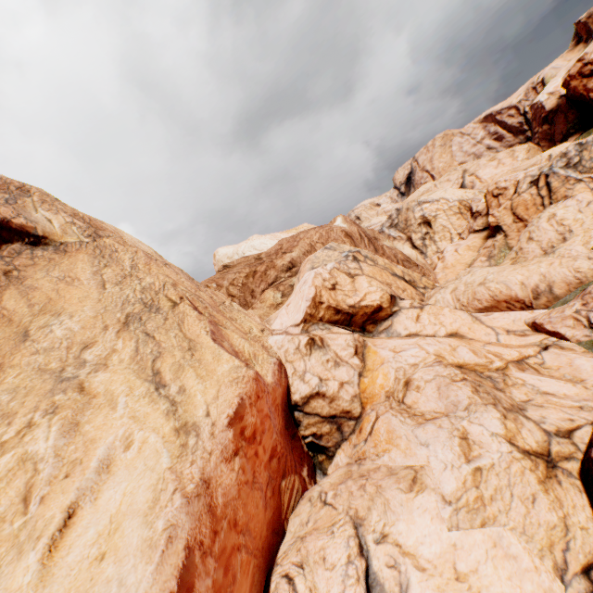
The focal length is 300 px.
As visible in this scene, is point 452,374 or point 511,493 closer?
point 511,493

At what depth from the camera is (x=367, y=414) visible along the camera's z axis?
1096 cm

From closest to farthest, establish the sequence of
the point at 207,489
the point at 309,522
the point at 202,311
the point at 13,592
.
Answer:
the point at 13,592, the point at 207,489, the point at 309,522, the point at 202,311

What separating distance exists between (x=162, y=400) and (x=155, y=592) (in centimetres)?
353

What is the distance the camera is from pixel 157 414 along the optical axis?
692cm

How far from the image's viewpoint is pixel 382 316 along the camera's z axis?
14.7m

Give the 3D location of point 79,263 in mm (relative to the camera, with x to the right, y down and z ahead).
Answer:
(-8410, -1273, 11477)

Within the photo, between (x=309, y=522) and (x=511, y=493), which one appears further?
(x=309, y=522)

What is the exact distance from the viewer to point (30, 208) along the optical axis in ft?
43.2

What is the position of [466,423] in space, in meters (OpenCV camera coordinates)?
(4.75, 3.56, 8.29)

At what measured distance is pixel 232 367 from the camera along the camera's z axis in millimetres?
8047

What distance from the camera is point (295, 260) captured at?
22.4m

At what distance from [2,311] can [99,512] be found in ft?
25.6

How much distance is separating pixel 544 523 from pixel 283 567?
20.2 ft

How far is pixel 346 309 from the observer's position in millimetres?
14414

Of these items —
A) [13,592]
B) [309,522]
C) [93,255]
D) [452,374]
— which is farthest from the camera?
[93,255]

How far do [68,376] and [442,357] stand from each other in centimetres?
1156

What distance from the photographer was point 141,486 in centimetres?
556

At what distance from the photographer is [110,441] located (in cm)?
614

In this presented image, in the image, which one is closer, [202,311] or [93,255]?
[202,311]

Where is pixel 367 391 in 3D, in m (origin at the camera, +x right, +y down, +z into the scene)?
(2.74, 3.67, 11.45)

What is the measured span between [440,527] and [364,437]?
150 inches

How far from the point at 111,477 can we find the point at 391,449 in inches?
293
